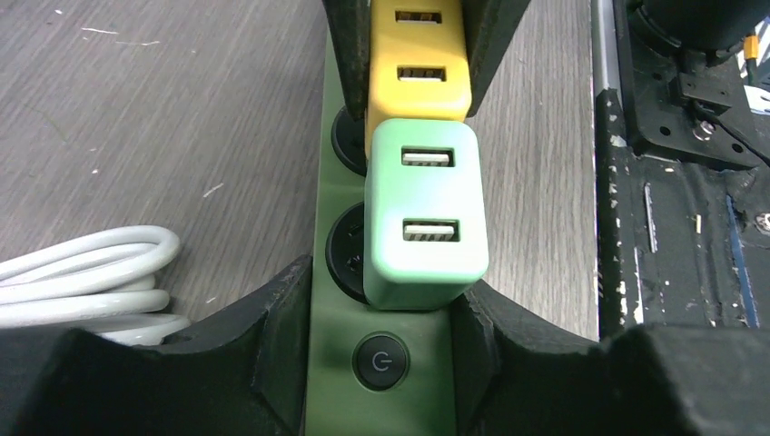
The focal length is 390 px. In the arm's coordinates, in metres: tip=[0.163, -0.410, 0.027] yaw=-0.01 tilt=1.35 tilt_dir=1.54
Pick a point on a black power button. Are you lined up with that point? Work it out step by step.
Black power button: at (380, 356)
Going straight down, the gripper lands at: (378, 267)
Gap right in the image ≈ -0.001 m
Gap up in the image ≈ -0.035 m
Image right, in the arm's axes = (cos(yaw), sin(yaw)) = (cos(-0.01), sin(-0.01)) = (1.000, -0.010)
Image up, in the arm's axes = (-sin(yaw), cos(yaw)) = (0.010, 1.000)
Move = gap right × image right + gap up × image up = -0.001 × (1.000, -0.010) + (-0.035) × (0.010, 1.000) = (-0.001, -0.035) m
Target = tip + move = (0.163, -0.410) + (-0.001, -0.035) = (0.162, -0.445) m
Distance to move = √((-0.001)² + (-0.035)²) = 0.035 m
Lined up (within 0.02 m)? 0.035 ≥ 0.02, so no
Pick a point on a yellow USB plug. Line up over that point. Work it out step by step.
Yellow USB plug: at (418, 67)
Going straight down, the gripper lands at: (378, 267)
Gap right in the image ≈ 0.004 m
Gap up in the image ≈ 0.027 m
Image right, in the arm's axes = (cos(yaw), sin(yaw)) = (cos(-0.01), sin(-0.01)) = (1.000, -0.010)
Image up, in the arm's axes = (-sin(yaw), cos(yaw)) = (0.010, 1.000)
Move = gap right × image right + gap up × image up = 0.004 × (1.000, -0.010) + 0.027 × (0.010, 1.000) = (0.004, 0.027) m
Target = tip + move = (0.163, -0.410) + (0.004, 0.027) = (0.167, -0.383) m
Distance to move = √(0.004² + 0.027²) = 0.027 m
Lined up before the move (within 0.02 m)? 0.027 ≥ 0.02, so no
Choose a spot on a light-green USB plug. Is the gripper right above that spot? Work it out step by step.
Light-green USB plug: at (426, 247)
Going straight down, the gripper lands at: (378, 267)
Gap right in the image ≈ 0.004 m
Gap up in the image ≈ -0.020 m, ignoring height (the point only appears above the landing spot because of the viewpoint)
Image right, in the arm's axes = (cos(yaw), sin(yaw)) = (cos(-0.01), sin(-0.01)) = (1.000, -0.010)
Image up, in the arm's axes = (-sin(yaw), cos(yaw)) = (0.010, 1.000)
Move = gap right × image right + gap up × image up = 0.004 × (1.000, -0.010) + (-0.020) × (0.010, 1.000) = (0.004, -0.020) m
Target = tip + move = (0.163, -0.410) + (0.004, -0.020) = (0.167, -0.430) m
Distance to move = √(0.004² + (-0.020)²) = 0.02040 m
Lined up (within 0.02 m)? 0.02040 ≥ 0.02, so no
